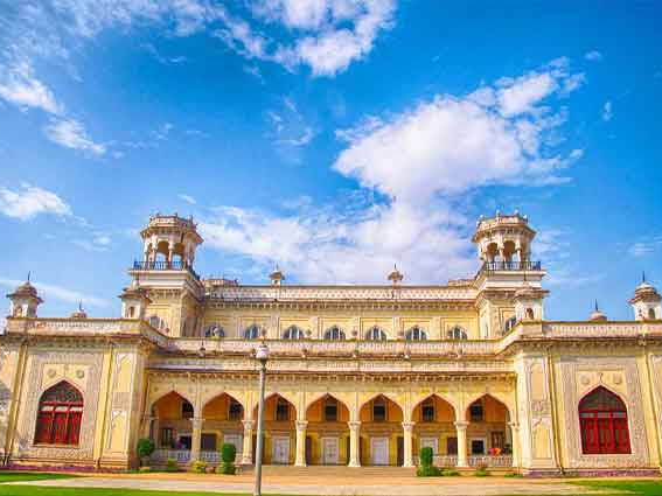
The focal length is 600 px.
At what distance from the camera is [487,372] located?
35458mm

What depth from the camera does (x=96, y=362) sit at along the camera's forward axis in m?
35.4

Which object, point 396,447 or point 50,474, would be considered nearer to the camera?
point 50,474

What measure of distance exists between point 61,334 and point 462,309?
90.2 ft

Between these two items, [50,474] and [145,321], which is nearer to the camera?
[50,474]

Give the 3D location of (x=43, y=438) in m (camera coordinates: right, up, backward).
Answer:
(-16.50, -10.94, -34.55)

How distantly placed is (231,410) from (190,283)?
35.2 feet

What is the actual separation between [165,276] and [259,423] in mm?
28645

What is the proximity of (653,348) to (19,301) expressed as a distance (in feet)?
125

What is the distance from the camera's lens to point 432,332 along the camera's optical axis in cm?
4455

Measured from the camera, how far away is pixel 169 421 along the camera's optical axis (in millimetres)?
39039

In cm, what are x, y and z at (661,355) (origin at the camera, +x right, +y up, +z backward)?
(1865, -607, -3392)

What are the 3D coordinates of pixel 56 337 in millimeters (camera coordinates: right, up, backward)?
(-16301, -5348, -35734)

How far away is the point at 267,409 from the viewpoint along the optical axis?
39.5m

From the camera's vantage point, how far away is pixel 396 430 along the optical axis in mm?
38681

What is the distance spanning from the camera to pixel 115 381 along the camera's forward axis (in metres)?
34.9

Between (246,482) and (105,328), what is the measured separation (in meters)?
13.9

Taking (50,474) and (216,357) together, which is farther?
(216,357)

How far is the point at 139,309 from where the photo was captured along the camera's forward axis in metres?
37.2

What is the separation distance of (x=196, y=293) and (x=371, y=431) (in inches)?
674

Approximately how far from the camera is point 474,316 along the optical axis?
147 feet
